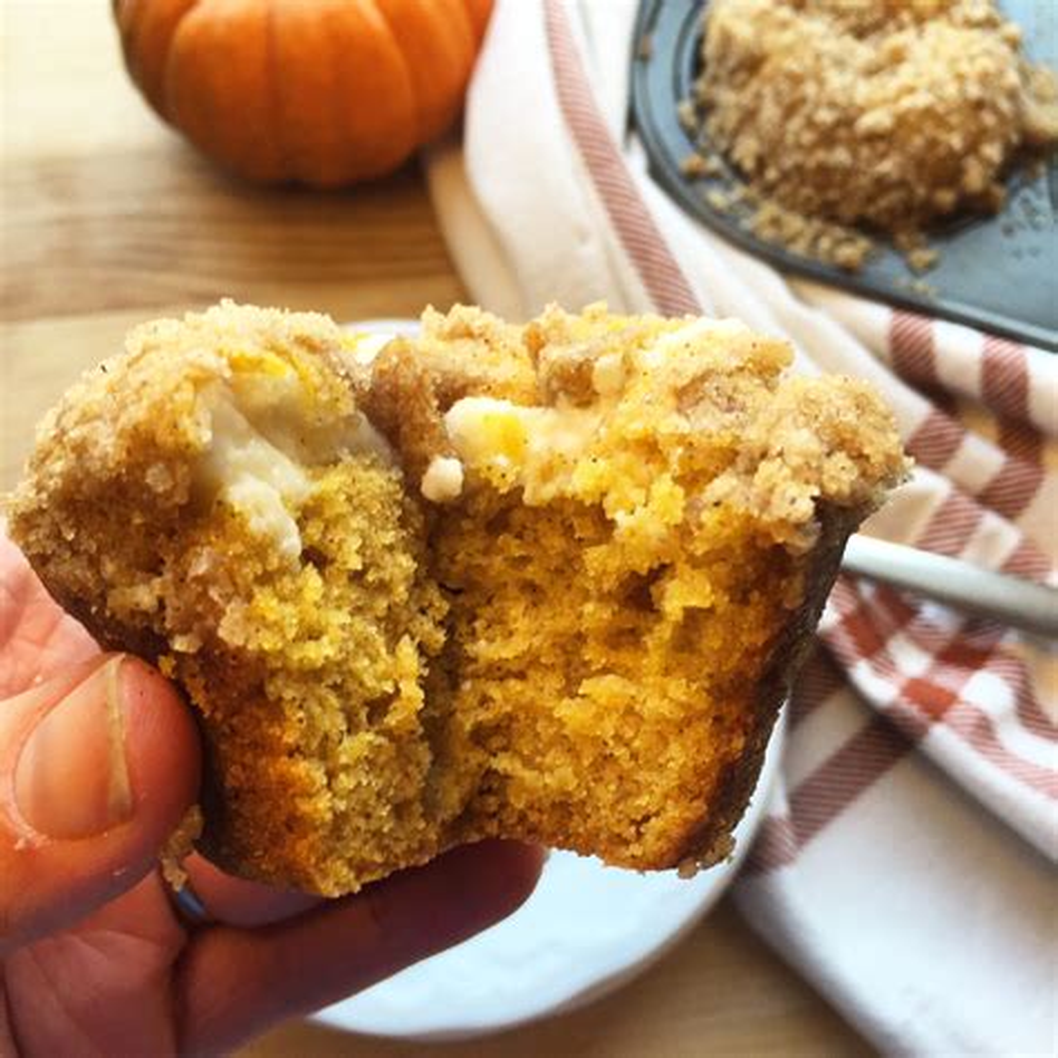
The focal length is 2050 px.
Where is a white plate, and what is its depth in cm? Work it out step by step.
Pixel: (550, 936)
Endpoints: (389, 1036), (777, 728)
Apparent size = sqrt((777 - 389)^2 + (1036 - 728)^2) = 495 px
Real size: about 10.5 cm
Distance from the camera = focal length * real size / apparent size = 2050 * 10.5 / 495 = 43.5 cm
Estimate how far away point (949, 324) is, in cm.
46.8
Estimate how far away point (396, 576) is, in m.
0.32
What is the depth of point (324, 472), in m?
0.31
